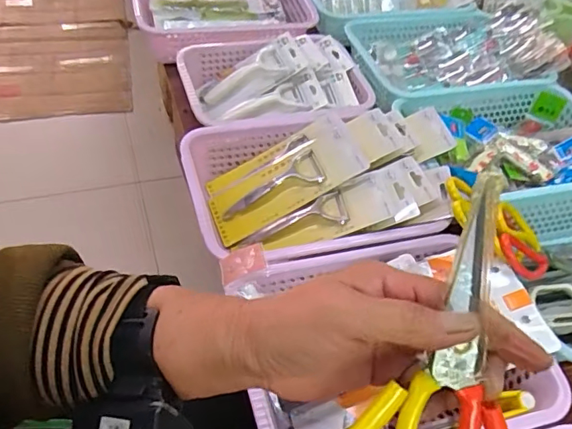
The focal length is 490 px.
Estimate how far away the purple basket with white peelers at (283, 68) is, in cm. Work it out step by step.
Edge pixels: (183, 86), (354, 68)
Real size ~ 29.6 cm
Size in the image = sqrt((354 - 183)**2 + (86 - 68)**2) = 172 px
Distance = focal length * real size / size in the image = 490 * 29.6 / 172 = 84.3 cm
